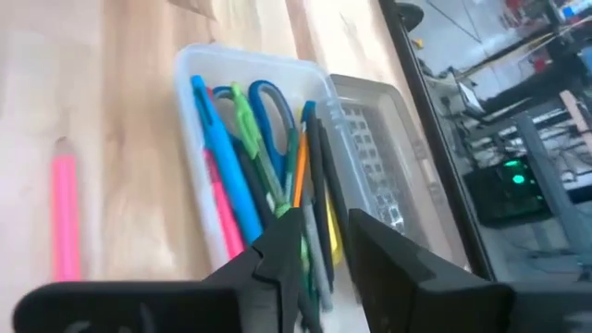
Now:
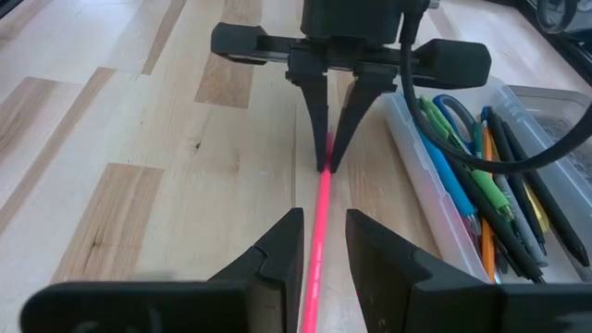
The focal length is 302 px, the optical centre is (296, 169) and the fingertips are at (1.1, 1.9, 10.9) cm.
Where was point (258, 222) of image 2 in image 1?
out of view
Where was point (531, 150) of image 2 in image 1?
[344, 176]
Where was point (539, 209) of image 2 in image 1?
[337, 236]
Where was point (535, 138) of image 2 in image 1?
[349, 161]
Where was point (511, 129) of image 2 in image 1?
[328, 139]
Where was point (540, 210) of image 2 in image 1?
[338, 237]
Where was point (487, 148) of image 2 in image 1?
[299, 166]
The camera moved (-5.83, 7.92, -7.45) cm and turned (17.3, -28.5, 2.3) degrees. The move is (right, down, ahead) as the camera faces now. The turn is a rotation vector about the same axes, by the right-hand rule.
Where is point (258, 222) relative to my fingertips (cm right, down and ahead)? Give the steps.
Match in image 1: out of view, so can't triangulate
Depth by eye ≈ 20.5 cm
Right of the camera = (x − centre x) × depth / focal length = (258 − 296) × 20.5 / 302 = -2.6 cm
Down from the camera = (y − centre y) × depth / focal length = (222 − 169) × 20.5 / 302 = 3.6 cm
Offset = (right, down, depth) − fingertips = (-2.6, 3.6, 20.5) − (1.1, 1.9, 10.9) = (-3.7, 1.7, 9.6) cm
Is that point where the fingertips would close? no
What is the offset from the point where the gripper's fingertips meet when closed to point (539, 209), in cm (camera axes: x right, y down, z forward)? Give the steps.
Match in image 1: (337, 236)
Lens distortion: small
Corrected for the turn = (337, 236) rotated by (-17.3, 28.5, -2.3) degrees = (547, 371)
Parallax in y = 371 − 209 = 162 px
Pixels from centre = 371 − 169 = 202 px
Depth = (focal length × move down − pixels from centre × move ahead) / parallax = (302 × 7.92 − 202 × (-7.45)) / 162 = (2391.84 − (-1504.9)) / 162 = 3896.74 / 162 = 24.1 cm
Right of the camera ≈ 19.7 cm
Down from the camera ≈ 3.2 cm
Offset = (right, down, depth) − fingertips = (19.7, 3.2, 24.1) − (1.1, 1.9, 10.9) = (18.6, 1.3, 13.2) cm
Is that point where the fingertips would close? no
